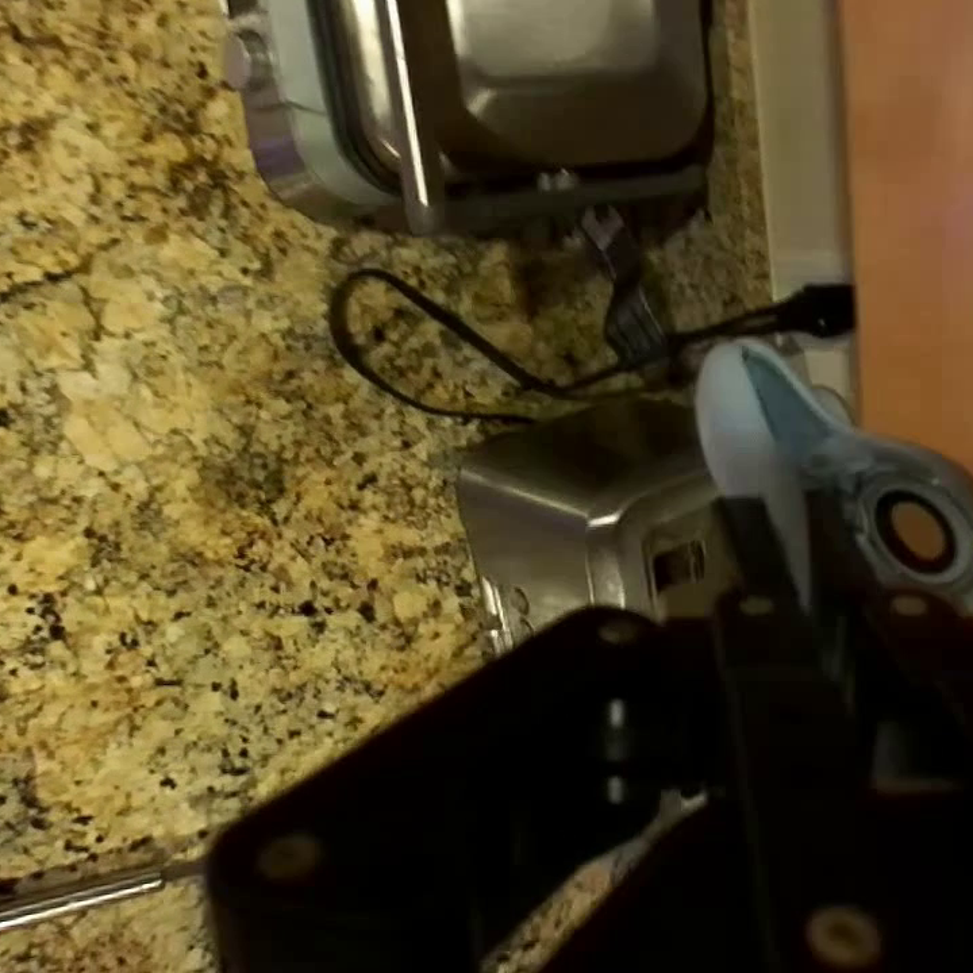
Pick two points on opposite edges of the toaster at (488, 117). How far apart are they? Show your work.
True size ~ 28.9 cm
Edges: (245, 117), (711, 117)
Size in the image = 711 - 245 = 466 px
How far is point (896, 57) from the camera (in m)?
0.235
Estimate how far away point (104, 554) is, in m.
0.615
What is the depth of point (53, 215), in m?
0.571
